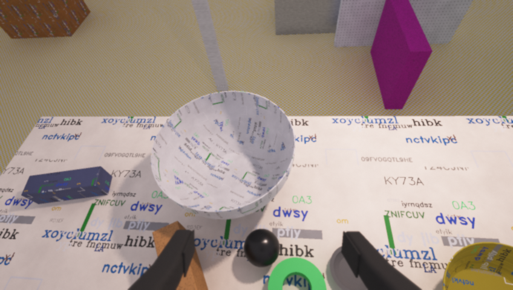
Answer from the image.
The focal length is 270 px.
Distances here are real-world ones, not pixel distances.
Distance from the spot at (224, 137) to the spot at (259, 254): 18.3 cm
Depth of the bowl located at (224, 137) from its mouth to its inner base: 8.8 cm
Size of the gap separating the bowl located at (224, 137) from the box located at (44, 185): 11.2 cm
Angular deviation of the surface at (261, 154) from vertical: 47°
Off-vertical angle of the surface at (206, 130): 30°
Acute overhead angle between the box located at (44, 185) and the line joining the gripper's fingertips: 6°
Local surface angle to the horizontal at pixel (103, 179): 90°
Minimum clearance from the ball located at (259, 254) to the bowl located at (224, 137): 2.1 cm
